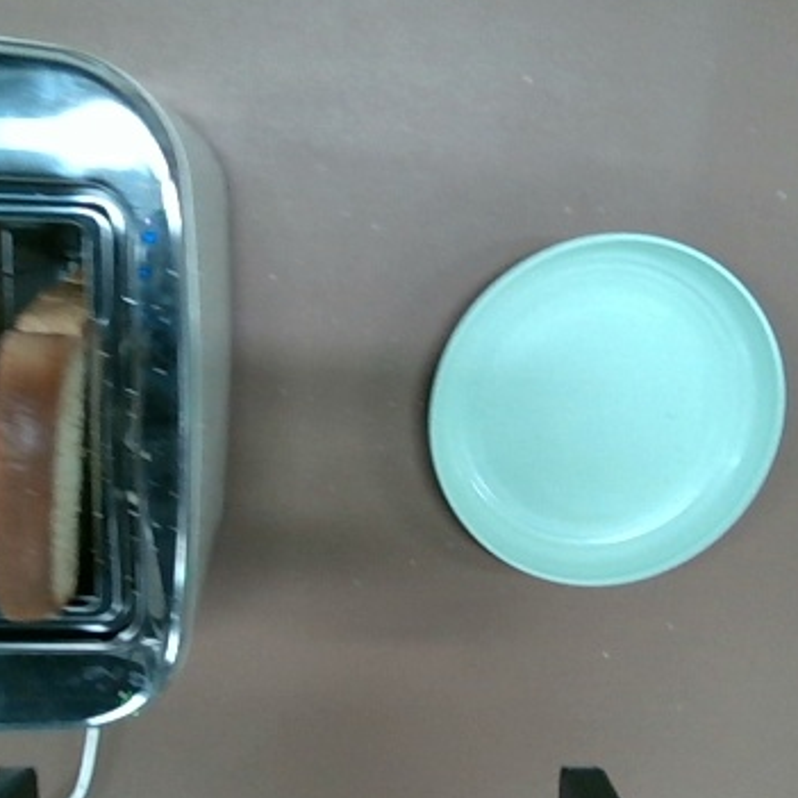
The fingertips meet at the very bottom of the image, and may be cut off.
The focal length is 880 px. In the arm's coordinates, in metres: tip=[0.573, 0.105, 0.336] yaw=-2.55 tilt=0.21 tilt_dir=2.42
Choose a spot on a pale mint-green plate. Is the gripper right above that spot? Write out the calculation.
Pale mint-green plate: pixel (610, 380)
Going straight down, the gripper lands at: (304, 387)
Error right in the picture: about 0.172 m
Error up in the picture: about 0.000 m
Picture right, in the arm's axes = (cos(yaw), sin(yaw)) = (cos(-2.55), sin(-2.55)) = (-0.830, -0.558)
Picture up, in the arm's axes = (-sin(yaw), cos(yaw)) = (0.558, -0.830)
Move = error right * picture right + error up * picture up = 0.172 * (-0.830, -0.558) + 0.000 * (0.558, -0.830) = (-0.143, -0.096) m
Goal = tip + move = (0.573, 0.105) + (-0.143, -0.096) = (0.430, 0.009) m
Length of the move = sqrt((-0.143)^2 + (-0.096)^2) = 0.172 m
Lined up (within 0.02 m)? 0.172 >= 0.02, so no
